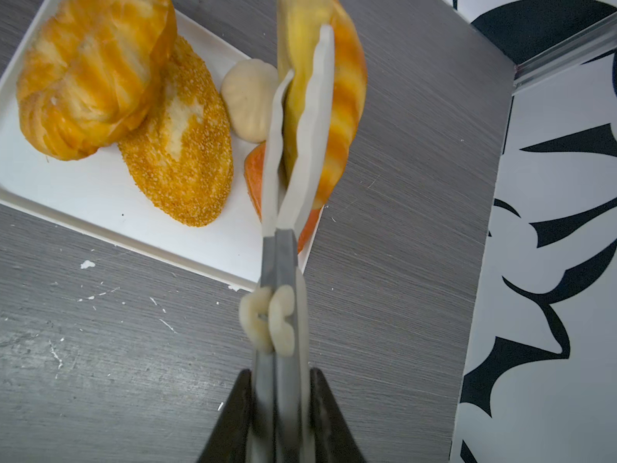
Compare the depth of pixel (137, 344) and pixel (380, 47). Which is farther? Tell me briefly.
Pixel (380, 47) sits farther back.

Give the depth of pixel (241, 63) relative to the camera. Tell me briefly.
Somewhere near 25.7 centimeters.

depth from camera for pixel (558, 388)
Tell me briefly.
39.1 centimeters or so.

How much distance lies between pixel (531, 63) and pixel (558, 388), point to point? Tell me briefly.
About 52.9 centimeters, straight-line.

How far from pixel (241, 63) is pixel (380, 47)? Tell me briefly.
roughly 22.7 centimeters

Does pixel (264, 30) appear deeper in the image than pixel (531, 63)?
No.

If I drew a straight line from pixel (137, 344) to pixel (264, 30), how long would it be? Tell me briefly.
They're about 35.0 centimeters apart.

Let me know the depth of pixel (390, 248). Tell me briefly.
Looks like 37.3 centimeters.

